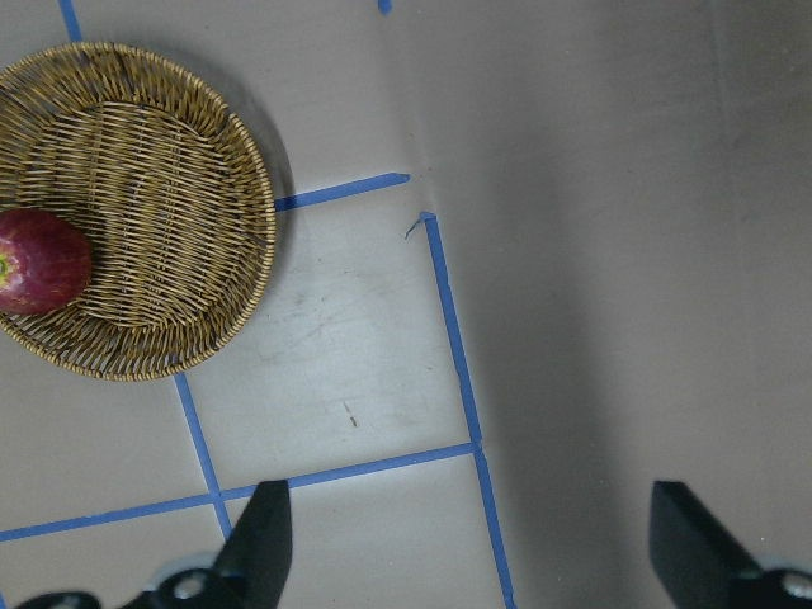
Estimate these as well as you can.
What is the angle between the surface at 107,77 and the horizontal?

around 45°

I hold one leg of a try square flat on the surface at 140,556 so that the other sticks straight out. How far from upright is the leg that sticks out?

around 0°

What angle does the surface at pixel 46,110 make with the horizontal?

around 28°

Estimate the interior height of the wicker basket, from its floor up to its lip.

around 1.3 in

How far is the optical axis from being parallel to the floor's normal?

around 13°

